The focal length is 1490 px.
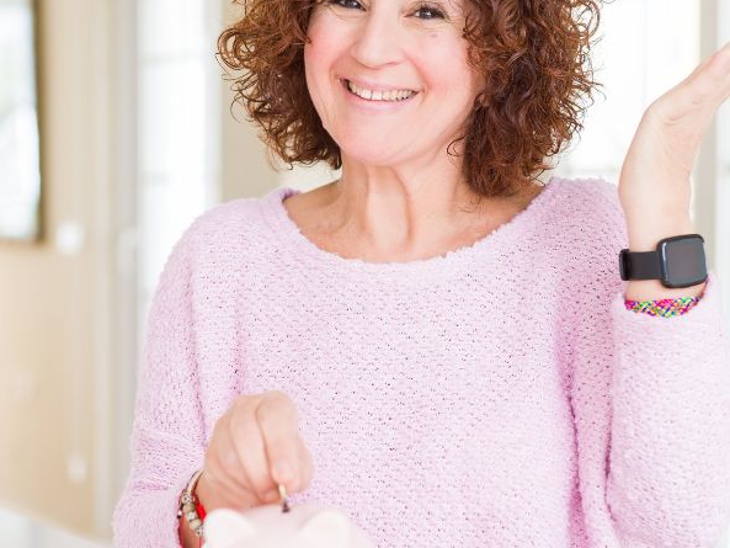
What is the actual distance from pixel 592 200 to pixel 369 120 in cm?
24

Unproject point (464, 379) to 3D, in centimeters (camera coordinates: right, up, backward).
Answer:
(10, -10, -144)

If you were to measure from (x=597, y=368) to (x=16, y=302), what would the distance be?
4.56m

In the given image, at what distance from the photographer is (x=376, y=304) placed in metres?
1.49

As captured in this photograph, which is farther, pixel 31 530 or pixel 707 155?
pixel 707 155

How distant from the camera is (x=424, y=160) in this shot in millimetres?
1531

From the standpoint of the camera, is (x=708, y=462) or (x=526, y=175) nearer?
(x=708, y=462)

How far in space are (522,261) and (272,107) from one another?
35cm

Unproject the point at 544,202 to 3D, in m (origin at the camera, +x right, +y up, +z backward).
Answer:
(0.18, 0.07, -1.54)

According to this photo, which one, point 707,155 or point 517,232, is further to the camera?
point 707,155

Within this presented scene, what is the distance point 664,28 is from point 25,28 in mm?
3326

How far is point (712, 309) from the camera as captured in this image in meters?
1.25

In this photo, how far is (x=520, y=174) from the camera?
1.54 meters

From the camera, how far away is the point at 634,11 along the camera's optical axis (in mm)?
2870

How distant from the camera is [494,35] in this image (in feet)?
4.73

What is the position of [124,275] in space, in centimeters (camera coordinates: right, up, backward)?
(-82, 0, -508)

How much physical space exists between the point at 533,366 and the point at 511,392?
34mm

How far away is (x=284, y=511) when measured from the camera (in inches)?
40.0

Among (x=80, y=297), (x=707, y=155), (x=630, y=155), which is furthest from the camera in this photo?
(x=80, y=297)

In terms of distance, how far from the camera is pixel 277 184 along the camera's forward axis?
337cm

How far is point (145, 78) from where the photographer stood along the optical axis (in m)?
5.05

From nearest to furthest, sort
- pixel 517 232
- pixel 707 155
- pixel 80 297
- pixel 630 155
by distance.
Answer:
pixel 630 155 < pixel 517 232 < pixel 707 155 < pixel 80 297

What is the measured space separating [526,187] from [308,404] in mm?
326
